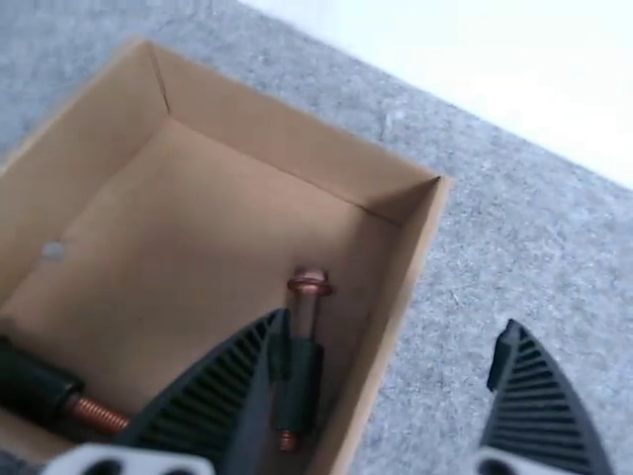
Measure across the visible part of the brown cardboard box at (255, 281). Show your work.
Physical size ≈ 14.8 cm
Opposite edges: (8, 168), (393, 345)
Size in pixels = √((393 − 8)² + (345 − 168)²) = 424 px
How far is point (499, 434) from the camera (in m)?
0.084
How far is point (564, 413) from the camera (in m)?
0.088
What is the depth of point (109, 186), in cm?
21.1
